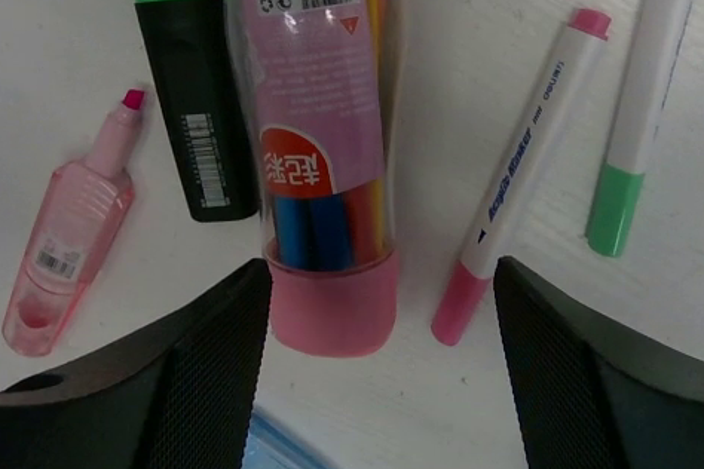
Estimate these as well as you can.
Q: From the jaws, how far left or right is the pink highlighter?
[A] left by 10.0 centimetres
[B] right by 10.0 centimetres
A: A
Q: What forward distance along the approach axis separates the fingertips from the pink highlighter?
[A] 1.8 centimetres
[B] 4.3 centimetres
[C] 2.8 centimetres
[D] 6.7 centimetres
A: B
